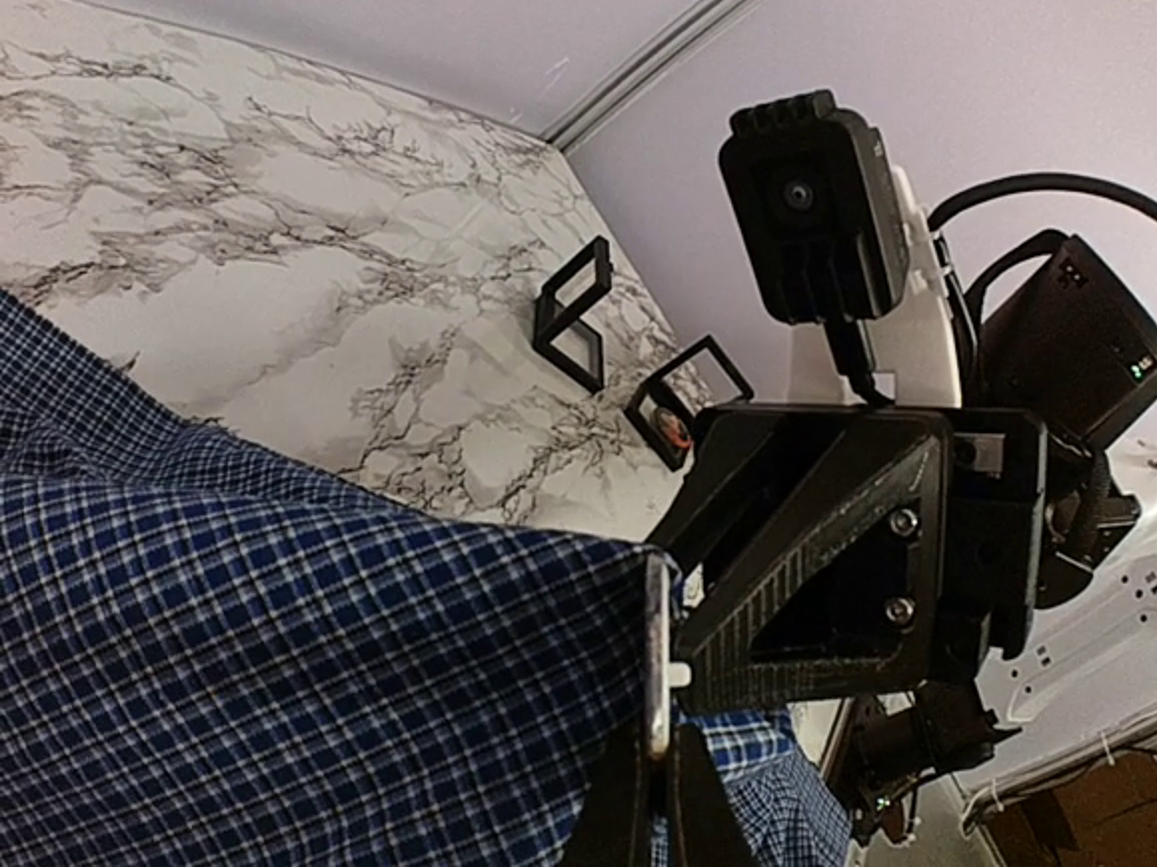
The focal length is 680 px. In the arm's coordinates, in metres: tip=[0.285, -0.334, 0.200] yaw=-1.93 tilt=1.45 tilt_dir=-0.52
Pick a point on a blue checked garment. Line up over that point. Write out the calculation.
Blue checked garment: pixel (268, 666)
Spot straight below the gripper: (573, 778)
Offset right in the picture ≈ -0.045 m
Offset up in the picture ≈ 0.010 m
Picture right, in the arm's axes = (cos(yaw), sin(yaw)) = (cos(-1.93), sin(-1.93)) = (-0.352, -0.936)
Picture up, in the arm's axes = (-sin(yaw), cos(yaw)) = (0.936, -0.352)
Move = offset right × picture right + offset up × picture up = -0.045 × (-0.352, -0.936) + 0.010 × (0.936, -0.352) = (0.025, 0.039) m
New position = tip + move = (0.285, -0.334) + (0.025, 0.039) = (0.310, -0.295) m
Distance to move = √(0.025² + 0.039²) = 0.046 m
Lined up already (within 0.02 m)? 0.046 ≥ 0.02, so no
